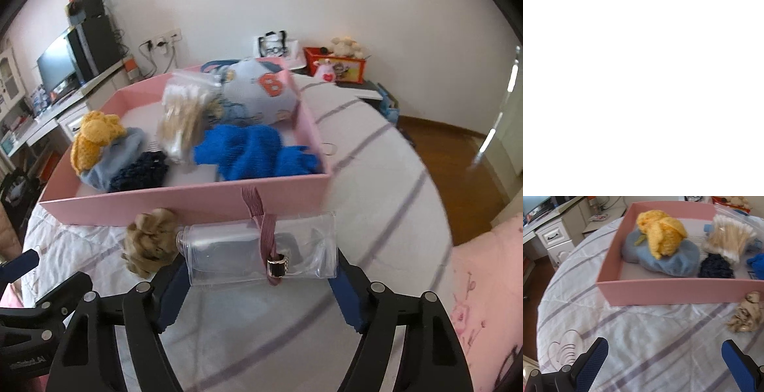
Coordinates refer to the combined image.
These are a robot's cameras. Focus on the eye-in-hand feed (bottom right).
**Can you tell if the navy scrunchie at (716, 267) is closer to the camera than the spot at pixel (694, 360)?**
No

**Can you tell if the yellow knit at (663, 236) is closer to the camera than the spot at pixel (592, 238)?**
Yes

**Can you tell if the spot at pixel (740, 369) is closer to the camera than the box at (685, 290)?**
Yes

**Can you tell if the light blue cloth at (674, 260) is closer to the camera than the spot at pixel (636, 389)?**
No

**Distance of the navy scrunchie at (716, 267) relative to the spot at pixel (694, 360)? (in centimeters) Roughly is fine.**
Just about 12 cm.

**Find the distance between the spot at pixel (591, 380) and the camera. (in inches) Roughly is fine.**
3 in.

